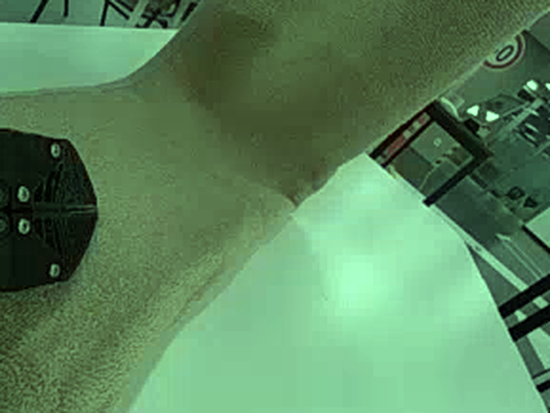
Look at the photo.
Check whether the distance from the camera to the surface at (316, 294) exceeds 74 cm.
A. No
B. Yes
A

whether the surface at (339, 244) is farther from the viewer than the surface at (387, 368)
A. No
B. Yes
B

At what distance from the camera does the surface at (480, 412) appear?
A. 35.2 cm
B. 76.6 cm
A

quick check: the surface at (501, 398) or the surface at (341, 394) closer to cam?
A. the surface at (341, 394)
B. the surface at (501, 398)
A

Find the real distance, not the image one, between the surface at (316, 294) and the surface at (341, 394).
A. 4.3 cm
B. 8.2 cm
B

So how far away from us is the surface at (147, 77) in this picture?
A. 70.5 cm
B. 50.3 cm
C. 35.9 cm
C

